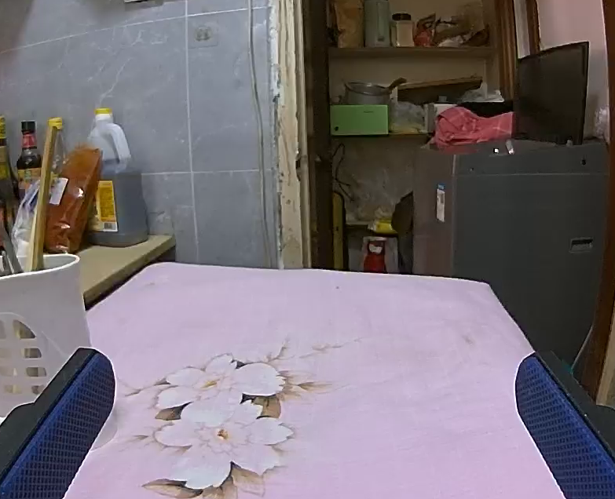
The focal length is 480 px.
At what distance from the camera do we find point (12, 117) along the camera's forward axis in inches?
35.22

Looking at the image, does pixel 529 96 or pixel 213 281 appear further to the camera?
pixel 529 96

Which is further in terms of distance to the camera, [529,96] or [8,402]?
[529,96]

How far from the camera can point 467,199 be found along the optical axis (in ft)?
3.89

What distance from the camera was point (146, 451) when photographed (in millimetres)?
292

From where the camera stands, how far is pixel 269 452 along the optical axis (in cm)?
30.0

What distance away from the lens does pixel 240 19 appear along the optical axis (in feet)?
2.63

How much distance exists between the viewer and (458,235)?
3.967 feet

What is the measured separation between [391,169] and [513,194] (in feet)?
3.23

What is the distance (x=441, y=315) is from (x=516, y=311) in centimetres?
87.3

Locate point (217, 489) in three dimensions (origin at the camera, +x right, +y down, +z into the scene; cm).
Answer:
(-5.3, 14.4, 26.0)

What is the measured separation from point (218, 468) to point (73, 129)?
830 millimetres

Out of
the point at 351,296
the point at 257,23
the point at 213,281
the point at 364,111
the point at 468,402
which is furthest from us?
the point at 364,111

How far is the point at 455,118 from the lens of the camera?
5.946 feet

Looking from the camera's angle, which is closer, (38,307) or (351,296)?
(38,307)

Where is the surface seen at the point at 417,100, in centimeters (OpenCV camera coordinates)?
(48.0, -64.6, 199.6)

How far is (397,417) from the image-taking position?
33.2 centimetres

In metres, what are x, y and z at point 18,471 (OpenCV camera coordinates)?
(-0.049, 0.039, 0.066)

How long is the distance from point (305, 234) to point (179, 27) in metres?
0.46

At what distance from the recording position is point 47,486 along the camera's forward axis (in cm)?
7.4

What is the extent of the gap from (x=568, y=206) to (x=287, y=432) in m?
1.15

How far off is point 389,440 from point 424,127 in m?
1.85

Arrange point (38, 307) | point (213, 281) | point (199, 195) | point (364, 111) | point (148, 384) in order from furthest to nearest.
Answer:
1. point (364, 111)
2. point (199, 195)
3. point (213, 281)
4. point (148, 384)
5. point (38, 307)
